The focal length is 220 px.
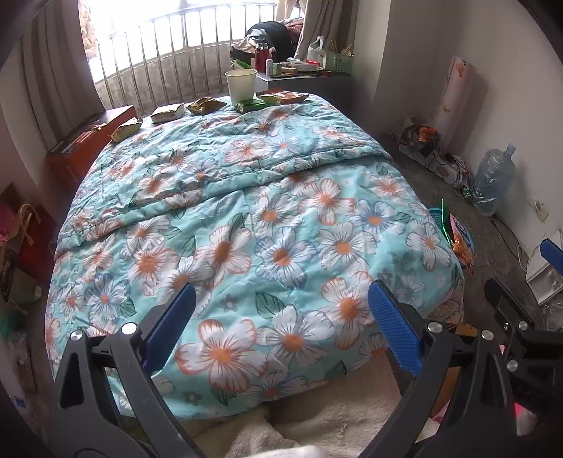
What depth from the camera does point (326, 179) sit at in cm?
29.7

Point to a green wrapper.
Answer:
(252,104)

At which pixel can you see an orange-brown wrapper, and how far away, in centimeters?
[286,97], 45.4 centimeters

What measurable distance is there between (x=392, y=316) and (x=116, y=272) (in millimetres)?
275

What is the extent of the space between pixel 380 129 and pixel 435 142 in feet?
1.406

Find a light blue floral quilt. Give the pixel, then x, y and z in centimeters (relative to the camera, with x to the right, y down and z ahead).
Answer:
(246, 218), at (-4.3, -0.6, 25.5)

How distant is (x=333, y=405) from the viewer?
16.4cm

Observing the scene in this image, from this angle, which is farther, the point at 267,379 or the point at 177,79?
the point at 177,79

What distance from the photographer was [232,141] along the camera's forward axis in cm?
34.4

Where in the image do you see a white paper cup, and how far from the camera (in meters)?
[241, 85], 0.411 meters

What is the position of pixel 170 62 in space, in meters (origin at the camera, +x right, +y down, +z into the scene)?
(-1.130, -1.618, 1.496)

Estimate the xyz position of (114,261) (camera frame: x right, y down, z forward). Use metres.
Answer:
(-0.209, 0.047, 0.206)

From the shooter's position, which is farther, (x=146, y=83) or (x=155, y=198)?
(x=146, y=83)

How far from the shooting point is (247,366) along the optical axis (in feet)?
0.498

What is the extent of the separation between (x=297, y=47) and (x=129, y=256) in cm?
151.3

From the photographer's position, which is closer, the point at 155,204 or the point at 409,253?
the point at 409,253

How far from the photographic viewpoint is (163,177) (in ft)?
0.938

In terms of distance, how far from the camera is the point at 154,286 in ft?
0.629

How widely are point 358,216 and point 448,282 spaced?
0.147 m

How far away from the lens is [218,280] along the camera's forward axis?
0.666ft

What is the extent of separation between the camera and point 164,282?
19.6 centimetres
